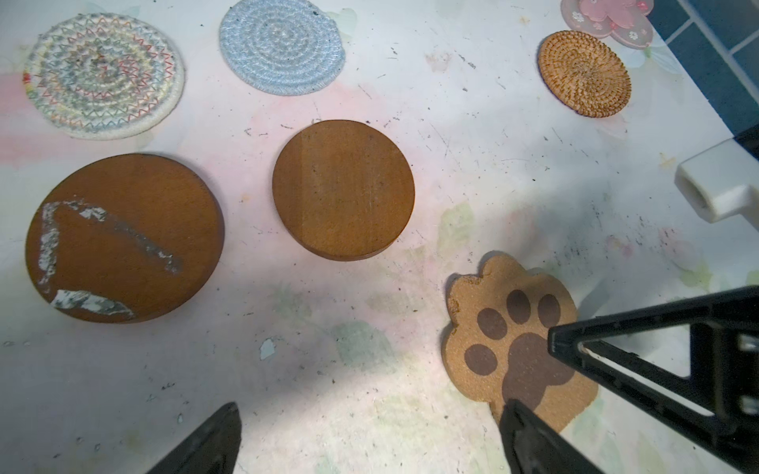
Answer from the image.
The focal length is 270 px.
Input: The light blue woven round at column 283, row 51 or the scuffed brown disc at column 125, row 239: which one is farther away from the camera? Answer in a sentence.
Output: The light blue woven round sits farther back.
Input: How much is the width of the clean brown disc at column 344, row 180? Tell me briefly.
Output: Around 10.7 cm, I'd say.
Input: What's the camera depth reading for the white woven round at column 104, row 73? Tell me briefly.
Output: Depth: 19.8 cm.
